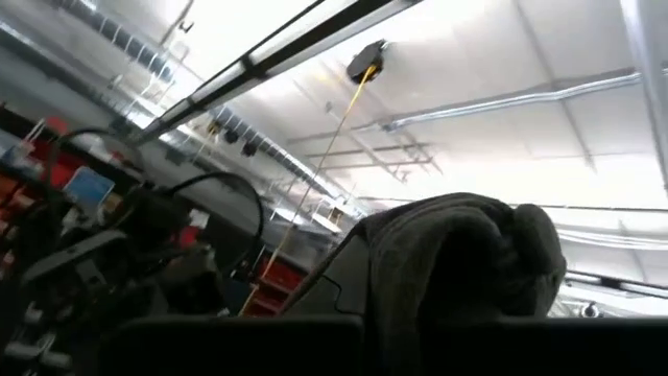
Question: Which of the two, point (x=244, y=164) or point (x=610, y=183), is further from the camera?
Answer: point (x=244, y=164)

Question: Where along the depth axis is point (x=160, y=206), counting from the camera? Give it in feet. Number only.
Answer: 1.0

Question: Roughly how far is point (x=244, y=164) from point (x=430, y=157) in the actual scene? Give it in feet. Number only.
Answer: 9.0

